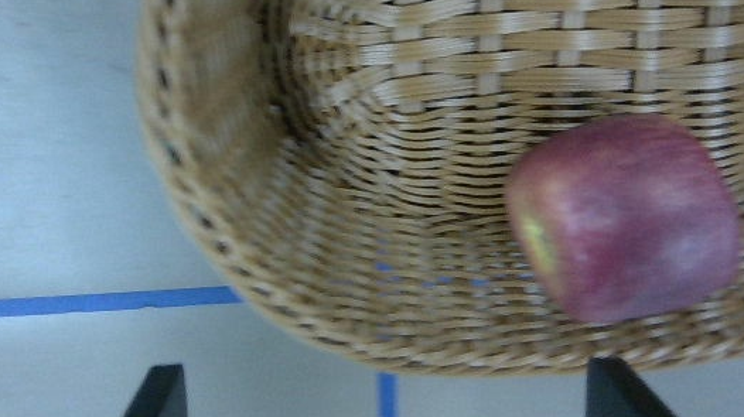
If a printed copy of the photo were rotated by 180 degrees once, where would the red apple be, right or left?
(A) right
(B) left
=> B
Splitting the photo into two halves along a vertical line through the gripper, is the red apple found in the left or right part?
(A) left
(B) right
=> B
